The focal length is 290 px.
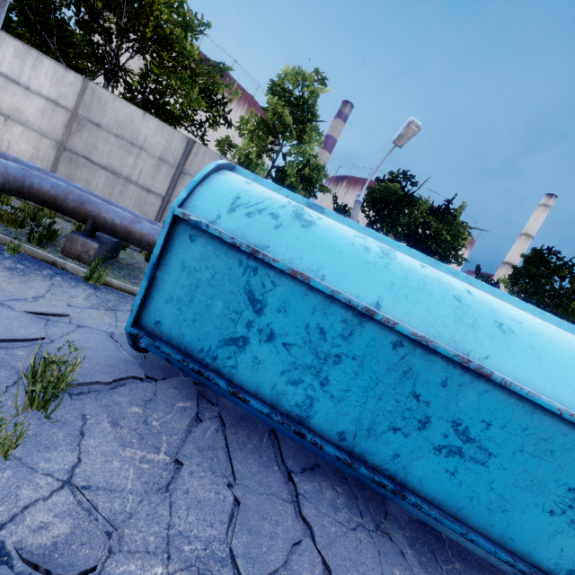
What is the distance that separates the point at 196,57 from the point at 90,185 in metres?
5.24

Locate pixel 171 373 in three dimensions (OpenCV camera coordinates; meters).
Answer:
(-1.51, 1.11, 3.73)

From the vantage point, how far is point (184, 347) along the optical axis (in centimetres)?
299

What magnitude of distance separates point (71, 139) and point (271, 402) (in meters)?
9.11

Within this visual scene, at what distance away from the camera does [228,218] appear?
9.24 ft

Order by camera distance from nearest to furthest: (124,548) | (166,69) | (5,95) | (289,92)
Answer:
1. (124,548)
2. (5,95)
3. (166,69)
4. (289,92)

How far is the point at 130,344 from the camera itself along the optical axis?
3305 millimetres

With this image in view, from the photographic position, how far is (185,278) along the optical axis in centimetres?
290

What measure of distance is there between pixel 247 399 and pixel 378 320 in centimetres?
146

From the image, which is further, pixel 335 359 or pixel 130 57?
pixel 130 57

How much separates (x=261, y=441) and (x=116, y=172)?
834 centimetres

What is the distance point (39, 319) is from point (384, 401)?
409 centimetres

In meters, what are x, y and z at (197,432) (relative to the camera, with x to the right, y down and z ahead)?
(-0.93, 1.50, 2.98)

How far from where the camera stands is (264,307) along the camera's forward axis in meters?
2.74

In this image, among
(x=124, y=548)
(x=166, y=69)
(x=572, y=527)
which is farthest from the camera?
(x=166, y=69)

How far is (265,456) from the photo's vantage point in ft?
10.2

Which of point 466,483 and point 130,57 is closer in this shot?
point 466,483

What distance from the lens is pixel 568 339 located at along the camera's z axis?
2.74 meters

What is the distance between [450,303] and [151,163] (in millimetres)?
8638

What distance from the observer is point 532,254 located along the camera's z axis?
1753cm

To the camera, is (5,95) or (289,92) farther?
(289,92)

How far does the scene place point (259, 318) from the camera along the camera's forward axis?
2766mm

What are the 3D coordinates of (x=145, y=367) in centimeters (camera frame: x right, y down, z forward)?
(-177, 99, 360)
